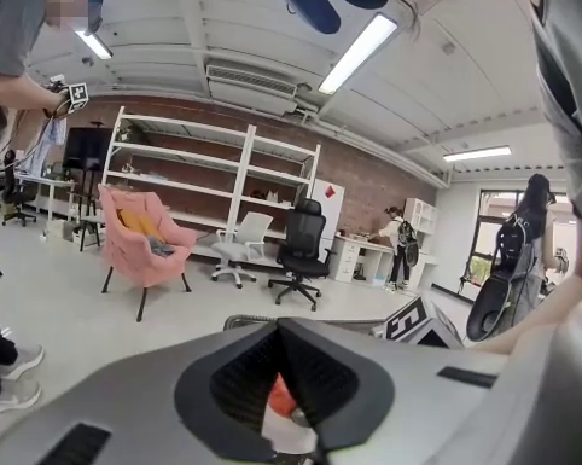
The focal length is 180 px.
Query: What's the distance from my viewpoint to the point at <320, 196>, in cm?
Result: 269.8 centimetres
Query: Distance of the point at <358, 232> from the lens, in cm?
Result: 349.2 centimetres
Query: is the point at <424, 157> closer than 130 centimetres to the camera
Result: No
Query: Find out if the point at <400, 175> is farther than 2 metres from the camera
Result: Yes
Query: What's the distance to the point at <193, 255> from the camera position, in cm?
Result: 232.6 centimetres
